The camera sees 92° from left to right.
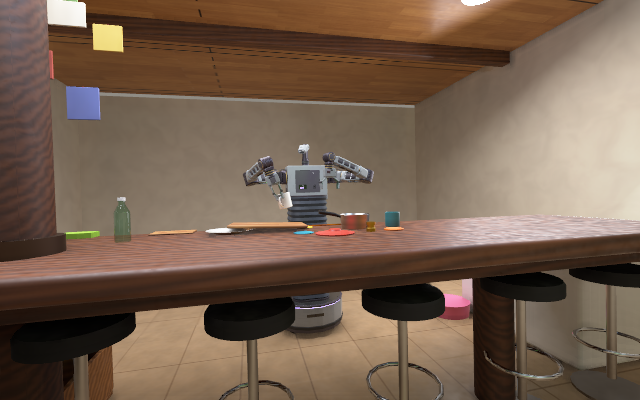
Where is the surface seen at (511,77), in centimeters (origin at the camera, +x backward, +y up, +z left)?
(-406.5, 161.7, -252.8)

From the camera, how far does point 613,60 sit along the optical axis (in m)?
2.930

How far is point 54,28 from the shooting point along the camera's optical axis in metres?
2.939

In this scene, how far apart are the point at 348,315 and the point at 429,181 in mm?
3908

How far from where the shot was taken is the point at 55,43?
3531mm

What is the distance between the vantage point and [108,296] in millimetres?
897

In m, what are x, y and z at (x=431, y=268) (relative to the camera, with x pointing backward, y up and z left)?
(-1.128, -0.251, -0.408)

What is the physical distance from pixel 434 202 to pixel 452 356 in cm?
407.6

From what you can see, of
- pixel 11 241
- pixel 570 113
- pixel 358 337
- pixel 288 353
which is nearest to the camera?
pixel 11 241

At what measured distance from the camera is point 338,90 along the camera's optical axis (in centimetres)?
539.9

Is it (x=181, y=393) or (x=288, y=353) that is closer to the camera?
(x=181, y=393)

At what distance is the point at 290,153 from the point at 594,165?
4.510 meters

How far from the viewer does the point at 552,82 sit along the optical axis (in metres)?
3.522

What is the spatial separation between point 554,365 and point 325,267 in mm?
1949

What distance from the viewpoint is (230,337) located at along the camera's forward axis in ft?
3.540

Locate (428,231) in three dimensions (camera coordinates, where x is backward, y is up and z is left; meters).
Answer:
(-1.612, -0.165, -0.568)

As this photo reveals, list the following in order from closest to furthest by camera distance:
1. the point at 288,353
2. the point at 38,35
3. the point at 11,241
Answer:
the point at 11,241 < the point at 38,35 < the point at 288,353

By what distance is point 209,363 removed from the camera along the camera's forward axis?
211.3 centimetres

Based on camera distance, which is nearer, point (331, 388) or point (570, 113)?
point (331, 388)

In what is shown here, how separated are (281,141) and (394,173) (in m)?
2.472

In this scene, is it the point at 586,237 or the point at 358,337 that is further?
the point at 358,337

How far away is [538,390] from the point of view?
1738 mm

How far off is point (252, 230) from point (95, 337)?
958 mm
